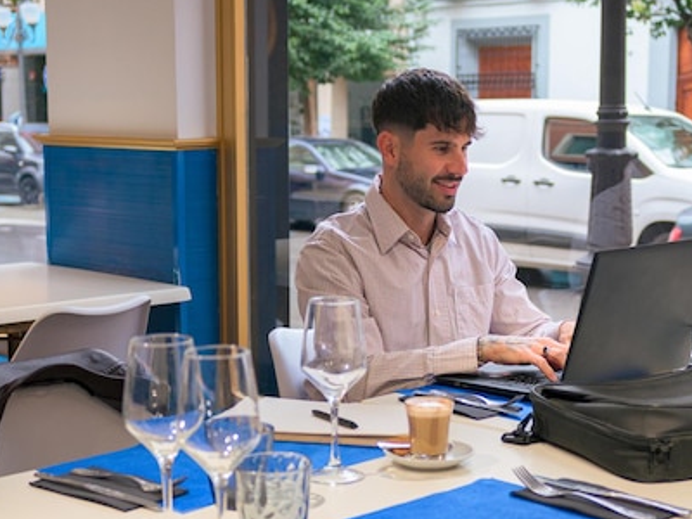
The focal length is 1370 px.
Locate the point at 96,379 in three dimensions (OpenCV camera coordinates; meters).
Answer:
(-0.48, 0.23, 2.66)

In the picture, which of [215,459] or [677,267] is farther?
[677,267]

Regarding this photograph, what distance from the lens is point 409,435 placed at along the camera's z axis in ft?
7.48

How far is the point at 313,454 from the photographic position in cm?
229

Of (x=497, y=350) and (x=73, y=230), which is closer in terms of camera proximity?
(x=497, y=350)

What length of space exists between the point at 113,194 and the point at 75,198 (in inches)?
9.4

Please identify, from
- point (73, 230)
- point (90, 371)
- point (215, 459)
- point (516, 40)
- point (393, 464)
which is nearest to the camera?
point (215, 459)

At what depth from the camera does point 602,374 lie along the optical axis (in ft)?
8.12

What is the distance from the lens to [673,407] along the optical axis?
7.30ft

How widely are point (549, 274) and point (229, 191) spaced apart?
1.24 meters

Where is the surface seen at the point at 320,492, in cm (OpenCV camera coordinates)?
(-4, 35, 209)

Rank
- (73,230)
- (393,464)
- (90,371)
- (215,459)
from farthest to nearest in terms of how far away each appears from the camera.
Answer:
(73,230) > (90,371) > (393,464) > (215,459)

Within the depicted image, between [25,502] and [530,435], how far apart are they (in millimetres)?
860

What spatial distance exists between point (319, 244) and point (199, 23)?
5.93 feet

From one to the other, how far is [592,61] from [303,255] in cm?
142

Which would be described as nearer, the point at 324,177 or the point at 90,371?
the point at 90,371

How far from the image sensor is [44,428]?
263cm

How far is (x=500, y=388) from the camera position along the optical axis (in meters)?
2.78

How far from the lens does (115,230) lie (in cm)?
502

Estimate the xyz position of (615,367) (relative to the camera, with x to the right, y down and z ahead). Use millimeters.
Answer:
(493, 198, 2494)

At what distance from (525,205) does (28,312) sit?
1.59 m

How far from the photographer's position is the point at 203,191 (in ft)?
16.1

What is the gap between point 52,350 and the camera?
370cm
